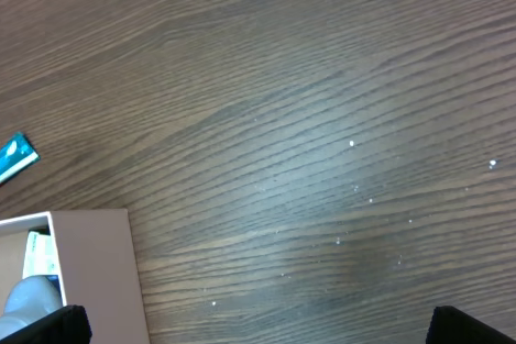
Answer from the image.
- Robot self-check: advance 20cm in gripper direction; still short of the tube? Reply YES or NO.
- YES
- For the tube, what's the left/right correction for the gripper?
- It's 25.0cm left.
